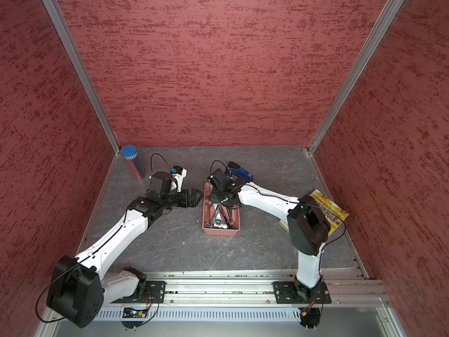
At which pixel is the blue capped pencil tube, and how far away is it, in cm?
(129, 152), 93.7 cm
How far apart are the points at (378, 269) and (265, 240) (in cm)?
43.4
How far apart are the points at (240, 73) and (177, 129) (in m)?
0.455
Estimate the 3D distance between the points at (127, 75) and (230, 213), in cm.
78.9
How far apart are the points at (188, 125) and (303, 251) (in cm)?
84.2
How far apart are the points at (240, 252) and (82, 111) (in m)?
0.941
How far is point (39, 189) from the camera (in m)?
0.684
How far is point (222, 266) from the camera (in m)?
0.821
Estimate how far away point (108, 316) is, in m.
0.713
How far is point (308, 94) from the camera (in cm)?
99.8
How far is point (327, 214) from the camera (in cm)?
92.5
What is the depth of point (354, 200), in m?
0.919
